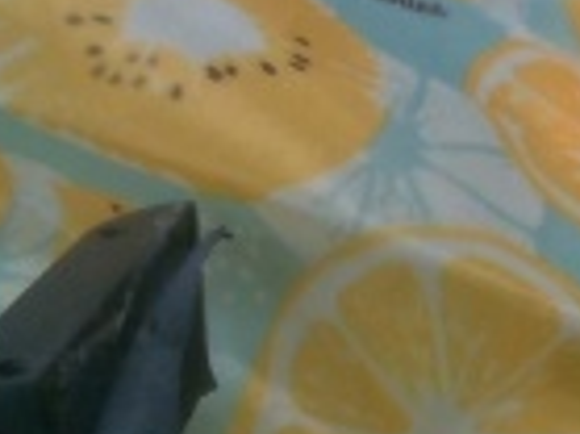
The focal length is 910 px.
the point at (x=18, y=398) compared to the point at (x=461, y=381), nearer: The point at (x=18, y=398)
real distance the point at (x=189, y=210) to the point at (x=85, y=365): 33 mm
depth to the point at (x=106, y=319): 80 mm
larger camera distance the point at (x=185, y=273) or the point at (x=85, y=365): The point at (x=185, y=273)
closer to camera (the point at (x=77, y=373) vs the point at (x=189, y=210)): The point at (x=77, y=373)
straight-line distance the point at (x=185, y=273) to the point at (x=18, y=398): 31 mm
